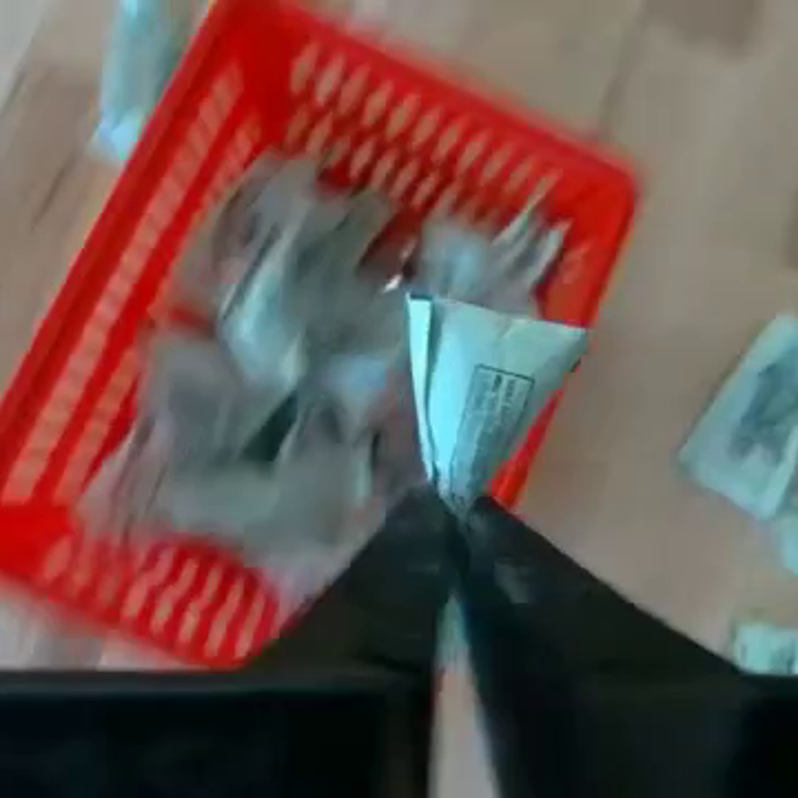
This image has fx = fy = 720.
How much more must the gripper move forward for its fingers to be level with the red basket near (289, 87), in millimeters? Return JSON.
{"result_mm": 106}
Looking at the image, does the red basket near (289, 87) sit to the right of the end effector? Return JSON.
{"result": false}
